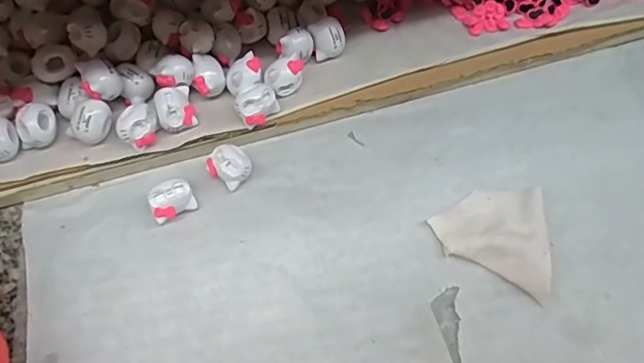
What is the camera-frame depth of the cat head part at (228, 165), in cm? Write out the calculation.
Edges: (214, 149), (245, 180)
Real span across the line of sight ≈ 2.7 cm
Span in pixels = √((245 − 214)² + (180 − 149)²) = 44 px
Focal length ≈ 540 px
Depth = focal length × real span ÷ span in pixels = 540 × 2.7 ÷ 44 = 33.1 cm
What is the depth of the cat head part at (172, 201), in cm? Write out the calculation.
Edges: (150, 208), (192, 189)
Real span across the line of sight ≈ 2.7 cm
Span in pixels = √((192 − 150)² + (208 − 189)²) = 46 px
Depth = focal length × real span ÷ span in pixels = 540 × 2.7 ÷ 46 = 31.7 cm
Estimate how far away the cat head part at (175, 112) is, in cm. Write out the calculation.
Edges: (169, 87), (180, 131)
Real span across the line of sight ≈ 2.7 cm
Span in pixels = √((180 − 169)² + (131 − 87)²) = 45 px
Depth = focal length × real span ÷ span in pixels = 540 × 2.7 ÷ 45 = 32.4 cm
